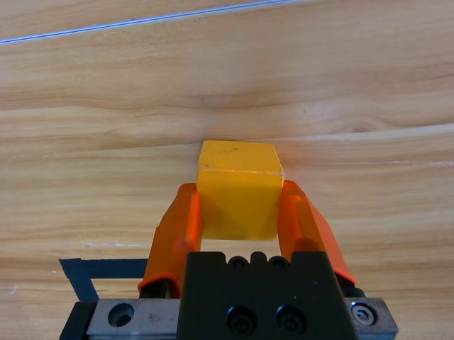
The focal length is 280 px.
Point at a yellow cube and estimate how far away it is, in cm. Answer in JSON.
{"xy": [240, 176], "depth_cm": 12.8}
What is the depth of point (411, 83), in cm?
13.7
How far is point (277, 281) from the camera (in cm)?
7.3
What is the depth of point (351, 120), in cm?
14.8
